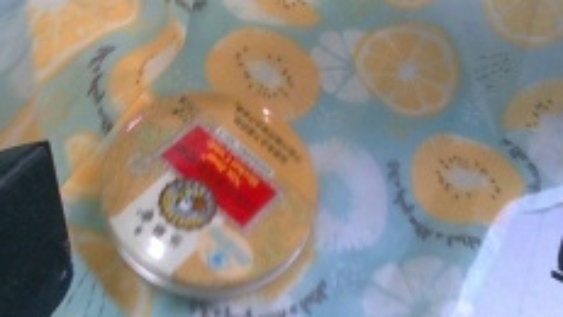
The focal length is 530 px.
What does the round tin measure across? Tell me briefly. The round tin: about 6.8 cm.
Camera distance of the round tin? Tell me briefly. About 17.0 cm from the camera.
